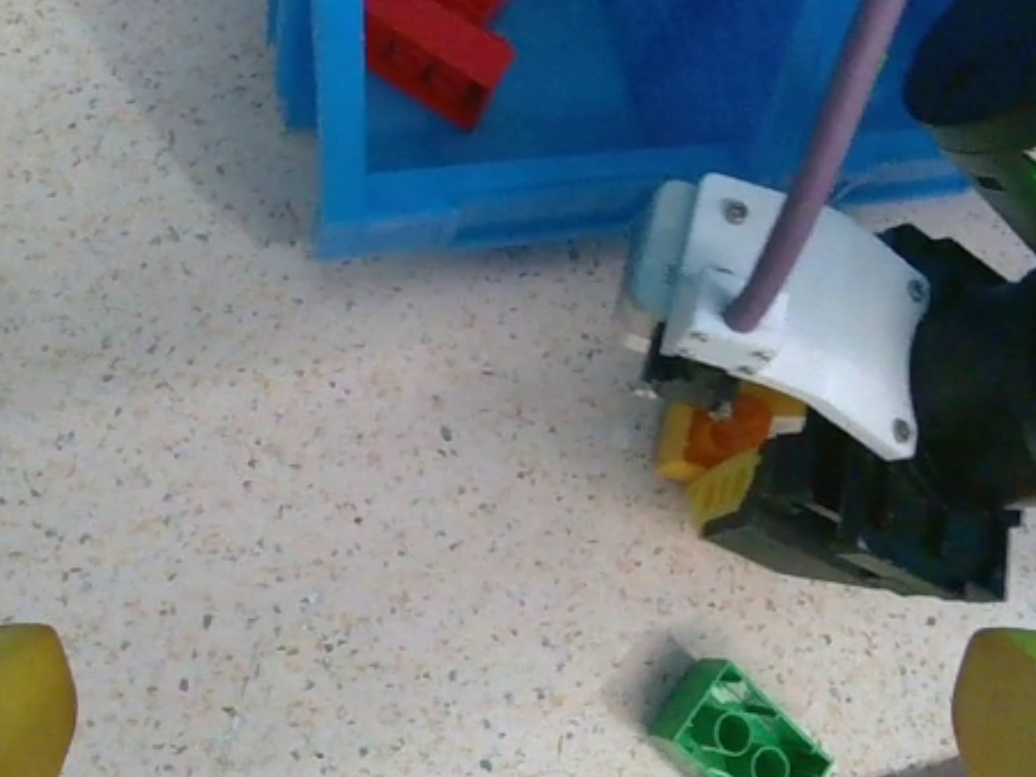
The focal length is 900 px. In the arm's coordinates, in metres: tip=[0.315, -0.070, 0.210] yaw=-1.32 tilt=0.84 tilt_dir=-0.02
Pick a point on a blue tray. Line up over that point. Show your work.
Blue tray: at (451, 212)
Spot straight below the gripper: (325, 660)
Error right in the picture ≈ 0.024 m
Error up in the picture ≈ 0.129 m
Picture right, in the arm's axes = (cos(yaw), sin(yaw)) = (cos(-1.32), sin(-1.32)) = (0.248, -0.969)
Picture up, in the arm's axes = (-sin(yaw), cos(yaw)) = (0.969, 0.248)
Move = error right * picture right + error up * picture up = 0.024 * (0.248, -0.969) + 0.129 * (0.969, 0.248) = (0.131, 0.009) m
New position = tip + move = (0.315, -0.070) + (0.131, 0.009) = (0.446, -0.061) m
Length of the move = sqrt(0.131^2 + 0.009^2) = 0.131 m
Lined up before moving (within 0.02 m)? 0.131 >= 0.02, so no
